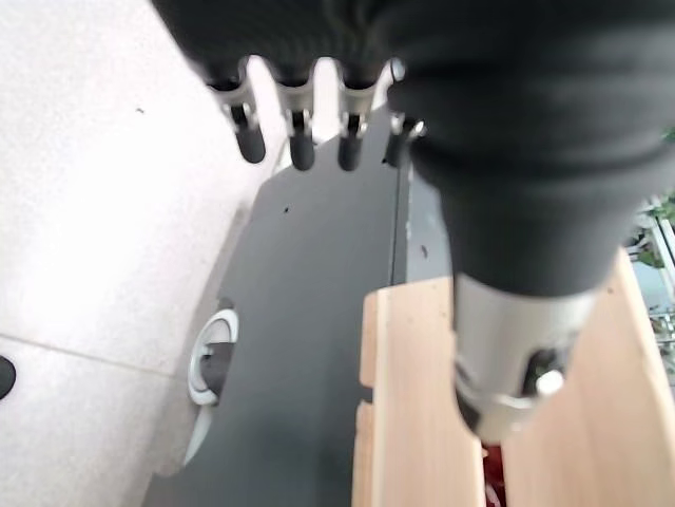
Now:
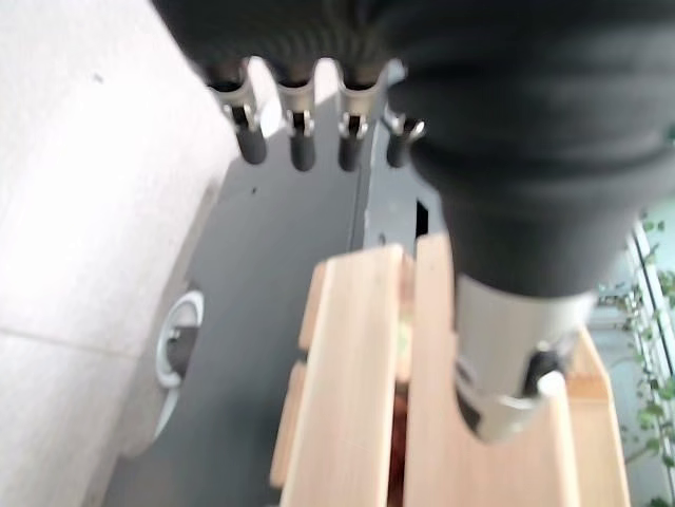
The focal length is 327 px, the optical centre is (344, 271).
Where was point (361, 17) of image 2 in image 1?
on the gripper
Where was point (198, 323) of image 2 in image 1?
[233, 340]
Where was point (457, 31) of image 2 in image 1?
on the gripper
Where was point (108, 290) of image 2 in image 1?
[144, 308]
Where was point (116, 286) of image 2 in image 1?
[152, 304]
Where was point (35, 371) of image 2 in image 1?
[74, 387]
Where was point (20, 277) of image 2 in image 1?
[64, 294]
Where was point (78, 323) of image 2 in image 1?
[116, 340]
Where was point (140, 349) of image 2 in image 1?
[174, 366]
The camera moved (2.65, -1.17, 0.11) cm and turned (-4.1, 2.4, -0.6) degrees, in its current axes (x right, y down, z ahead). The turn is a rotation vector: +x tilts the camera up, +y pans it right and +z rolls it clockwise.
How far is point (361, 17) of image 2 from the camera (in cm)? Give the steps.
Match in image 1: it moves with the camera, so can't triangulate
Estimated depth ≈ 5.9 cm
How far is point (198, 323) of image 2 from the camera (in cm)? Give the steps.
Match in image 1: (233, 340)
Lens distortion: small
Without the rotation = (233, 340) rotated by (4.1, -2.4, 0.6) degrees = (218, 316)
Disparity in x = 218 - 198 = 20 px
Pixels from centre = 218 - 344 = -126 px
Depth = (focal length · move right - pixels from centre · move ahead) / disparity = (327 · 2.65 - (-126) · 0.11) / 20 = (866.55 - (-13.86)) / 20 = 880.41 / 20 = 44.0 cm
